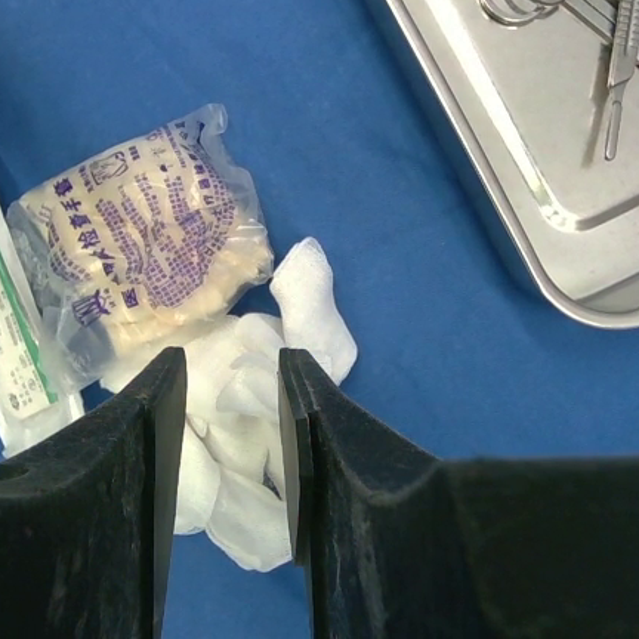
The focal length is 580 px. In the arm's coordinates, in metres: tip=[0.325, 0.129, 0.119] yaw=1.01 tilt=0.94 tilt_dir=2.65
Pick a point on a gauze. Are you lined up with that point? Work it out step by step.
Gauze: pixel (303, 283)
Where the gripper would land if it went straight down: (251, 347)
Error right in the image ≈ 0.019 m
Error up in the image ≈ 0.023 m
Image right, in the arm's axes = (cos(yaw), sin(yaw)) = (cos(1.01), sin(1.01)) = (0.532, 0.847)
Image up, in the arm's axes = (-sin(yaw), cos(yaw)) = (-0.847, 0.532)
Move = error right × image right + error up × image up = 0.019 × (0.532, 0.847) + 0.023 × (-0.847, 0.532) = (-0.009, 0.028) m
Goal = tip + move = (0.325, 0.129) + (-0.009, 0.028) = (0.316, 0.157) m
Distance to move = √((-0.009)² + 0.028²) = 0.029 m
Lined up (within 0.02 m)? 0.029 ≥ 0.02, so no
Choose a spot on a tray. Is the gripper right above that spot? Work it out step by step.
Tray: pixel (621, 240)
Where the gripper would land if it went straight down: (251, 347)
Error right in the image ≈ 0.150 m
Error up in the image ≈ 0.041 m
Image right, in the arm's axes = (cos(yaw), sin(yaw)) = (cos(1.01), sin(1.01)) = (0.532, 0.847)
Image up, in the arm's axes = (-sin(yaw), cos(yaw)) = (-0.847, 0.532)
Move = error right × image right + error up × image up = 0.150 × (0.532, 0.847) + 0.041 × (-0.847, 0.532) = (0.045, 0.149) m
Goal = tip + move = (0.325, 0.129) + (0.045, 0.149) = (0.370, 0.278) m
Distance to move = √(0.045² + 0.149²) = 0.156 m
Lined up (within 0.02 m)? 0.156 ≥ 0.02, so no
